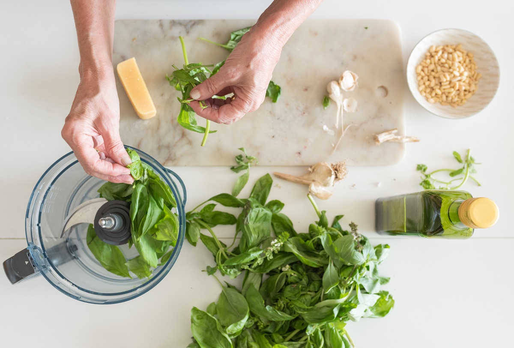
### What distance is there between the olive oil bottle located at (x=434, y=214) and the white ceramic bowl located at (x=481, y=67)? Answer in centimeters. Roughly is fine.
28 cm

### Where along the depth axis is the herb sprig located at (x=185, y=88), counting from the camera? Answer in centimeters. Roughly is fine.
66 cm

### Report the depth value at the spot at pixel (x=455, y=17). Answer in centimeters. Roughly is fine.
84 cm

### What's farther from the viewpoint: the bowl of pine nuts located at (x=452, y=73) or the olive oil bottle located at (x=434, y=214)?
the bowl of pine nuts

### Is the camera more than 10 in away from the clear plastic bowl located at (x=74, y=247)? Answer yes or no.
yes

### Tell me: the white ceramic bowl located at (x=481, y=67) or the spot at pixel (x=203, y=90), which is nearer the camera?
the spot at pixel (x=203, y=90)

